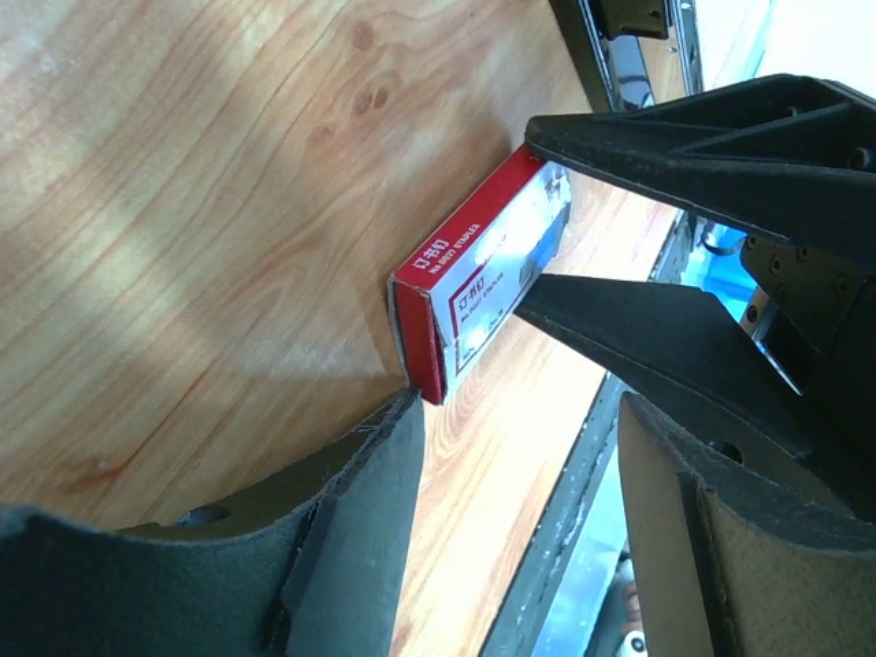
**Question:** distance from fingertips to the box at pixel (x=460, y=284) (centimetres)? Roughly is fine. Number only.
**Answer:** 3

